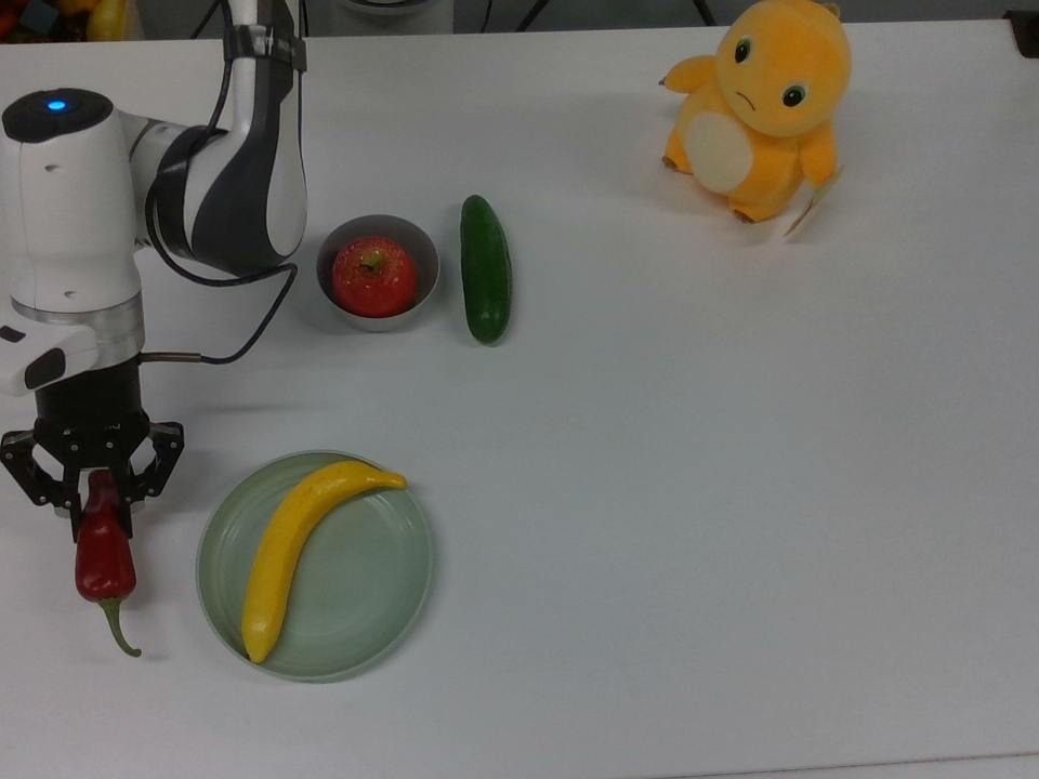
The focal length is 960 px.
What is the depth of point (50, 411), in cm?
71.2
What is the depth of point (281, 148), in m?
0.692
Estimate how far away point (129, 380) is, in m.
0.723
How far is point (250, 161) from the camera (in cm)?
67.7
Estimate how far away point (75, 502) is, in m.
0.783
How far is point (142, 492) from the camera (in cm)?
79.5
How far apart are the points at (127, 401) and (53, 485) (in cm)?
11.4
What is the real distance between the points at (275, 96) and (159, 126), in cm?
9.6
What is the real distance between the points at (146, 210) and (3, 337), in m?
0.131
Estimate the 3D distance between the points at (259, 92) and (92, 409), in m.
0.260
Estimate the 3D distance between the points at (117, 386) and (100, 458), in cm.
8.1
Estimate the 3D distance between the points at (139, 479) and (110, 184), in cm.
26.8
